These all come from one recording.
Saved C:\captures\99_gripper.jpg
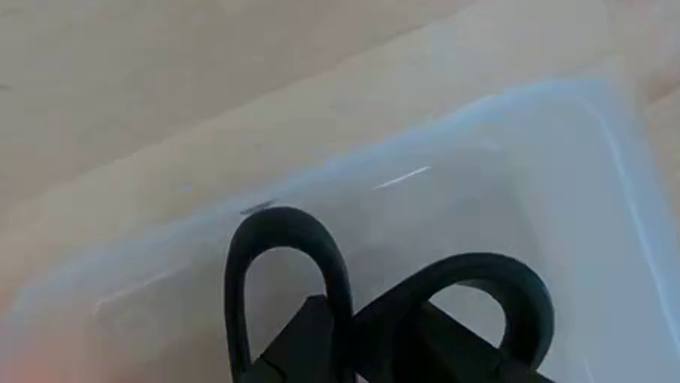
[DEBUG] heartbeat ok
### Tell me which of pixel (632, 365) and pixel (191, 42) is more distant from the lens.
pixel (632, 365)

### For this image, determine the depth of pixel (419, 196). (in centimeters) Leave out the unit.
12.2

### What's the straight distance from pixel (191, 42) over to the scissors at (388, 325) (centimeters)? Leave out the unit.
7.7

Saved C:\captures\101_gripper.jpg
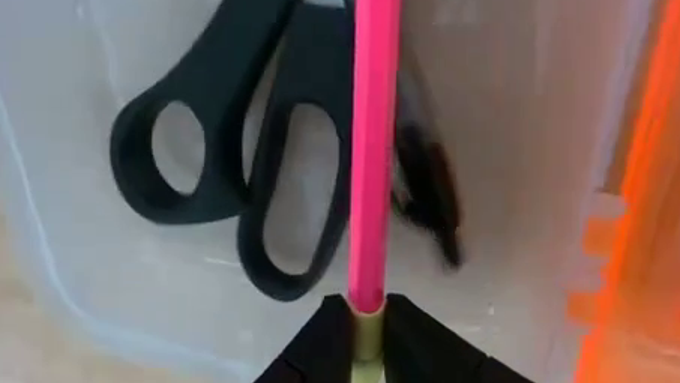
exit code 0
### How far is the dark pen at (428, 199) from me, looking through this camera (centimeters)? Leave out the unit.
12.0

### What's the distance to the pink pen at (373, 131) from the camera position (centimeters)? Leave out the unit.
9.1

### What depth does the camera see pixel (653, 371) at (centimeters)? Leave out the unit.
11.8

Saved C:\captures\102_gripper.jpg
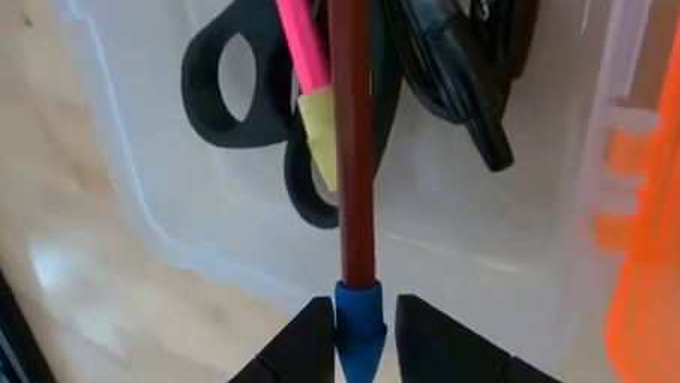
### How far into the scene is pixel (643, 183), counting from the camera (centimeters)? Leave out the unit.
10.5

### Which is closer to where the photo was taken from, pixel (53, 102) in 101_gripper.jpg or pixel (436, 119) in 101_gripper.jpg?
pixel (436, 119) in 101_gripper.jpg

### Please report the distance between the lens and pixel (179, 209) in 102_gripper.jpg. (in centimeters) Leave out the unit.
20.1

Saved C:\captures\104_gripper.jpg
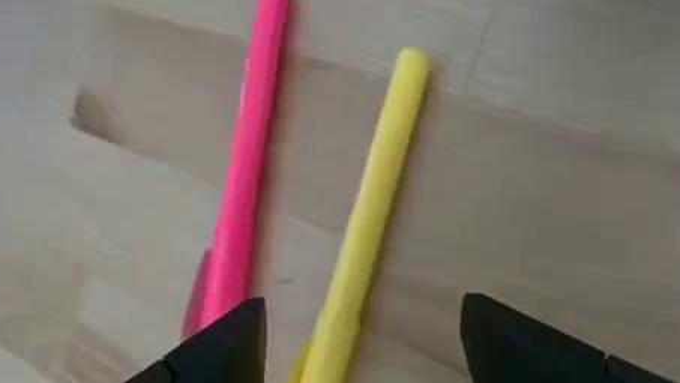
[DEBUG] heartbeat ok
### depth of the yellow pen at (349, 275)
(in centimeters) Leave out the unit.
13.5

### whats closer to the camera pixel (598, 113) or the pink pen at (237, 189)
pixel (598, 113)

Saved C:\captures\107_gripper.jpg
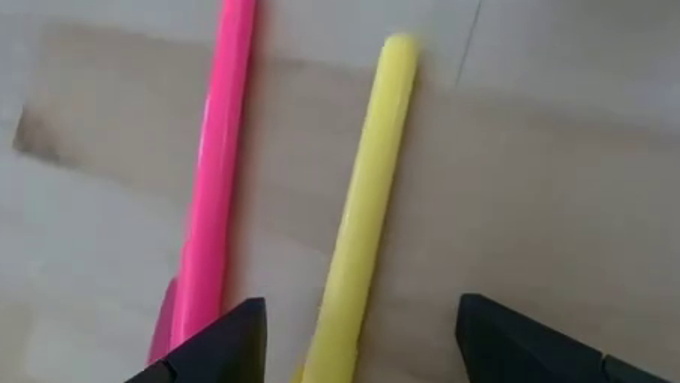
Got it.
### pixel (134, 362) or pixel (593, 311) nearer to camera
pixel (593, 311)

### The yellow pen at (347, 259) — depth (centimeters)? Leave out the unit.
10.9

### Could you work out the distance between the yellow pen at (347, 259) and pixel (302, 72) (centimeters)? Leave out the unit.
4.8

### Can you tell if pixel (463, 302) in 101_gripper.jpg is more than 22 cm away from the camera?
No

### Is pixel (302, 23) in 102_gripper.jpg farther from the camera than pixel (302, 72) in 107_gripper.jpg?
No

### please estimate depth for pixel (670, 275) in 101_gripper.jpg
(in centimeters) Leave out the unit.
10.8

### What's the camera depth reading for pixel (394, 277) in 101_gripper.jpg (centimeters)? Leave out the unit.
13.2

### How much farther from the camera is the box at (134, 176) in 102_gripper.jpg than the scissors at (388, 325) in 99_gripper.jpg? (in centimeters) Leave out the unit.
11.4

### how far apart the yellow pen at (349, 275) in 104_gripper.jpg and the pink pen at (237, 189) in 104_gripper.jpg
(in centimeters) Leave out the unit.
4.4

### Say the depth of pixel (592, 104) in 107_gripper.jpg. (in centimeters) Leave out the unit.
10.5

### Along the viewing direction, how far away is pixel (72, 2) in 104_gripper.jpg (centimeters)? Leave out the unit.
19.0

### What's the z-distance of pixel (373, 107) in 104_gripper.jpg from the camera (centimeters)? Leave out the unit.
14.2

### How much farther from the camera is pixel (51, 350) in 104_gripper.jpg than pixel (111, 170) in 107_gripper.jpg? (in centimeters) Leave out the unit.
4.6

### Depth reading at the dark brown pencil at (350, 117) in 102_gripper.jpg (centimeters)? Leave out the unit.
8.7

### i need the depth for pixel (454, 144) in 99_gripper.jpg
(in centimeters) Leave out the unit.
12.5

